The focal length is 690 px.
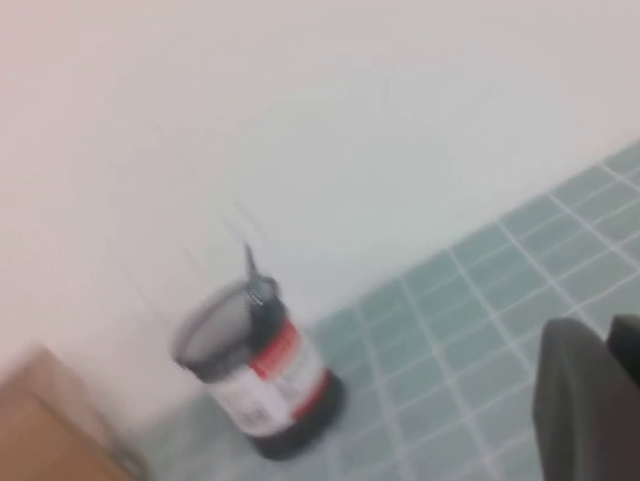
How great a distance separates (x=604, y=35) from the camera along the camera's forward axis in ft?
2.094

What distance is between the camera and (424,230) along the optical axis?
0.676m

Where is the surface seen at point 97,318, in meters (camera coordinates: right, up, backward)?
(-0.207, -0.073, -0.652)

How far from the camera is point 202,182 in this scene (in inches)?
24.53

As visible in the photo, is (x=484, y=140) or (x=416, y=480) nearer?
(x=416, y=480)

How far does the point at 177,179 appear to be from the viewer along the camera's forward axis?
61.9cm

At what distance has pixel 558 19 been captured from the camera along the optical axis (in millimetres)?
626

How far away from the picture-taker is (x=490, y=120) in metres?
0.648

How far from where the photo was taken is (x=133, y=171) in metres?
0.611

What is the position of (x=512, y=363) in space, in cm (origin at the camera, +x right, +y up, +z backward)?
(14.4, -9.2, -52.0)

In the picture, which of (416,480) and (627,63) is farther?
(627,63)

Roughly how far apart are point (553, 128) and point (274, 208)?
0.908 ft

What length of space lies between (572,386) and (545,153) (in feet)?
1.993

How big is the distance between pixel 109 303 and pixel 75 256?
0.054 metres

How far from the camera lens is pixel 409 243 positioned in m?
0.678

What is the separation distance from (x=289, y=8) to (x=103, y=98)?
0.173 metres

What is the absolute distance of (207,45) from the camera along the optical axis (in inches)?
23.04

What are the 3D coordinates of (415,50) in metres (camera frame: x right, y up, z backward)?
(0.084, 0.167, -0.612)

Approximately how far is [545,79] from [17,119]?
1.528 ft

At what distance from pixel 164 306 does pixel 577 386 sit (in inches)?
23.24
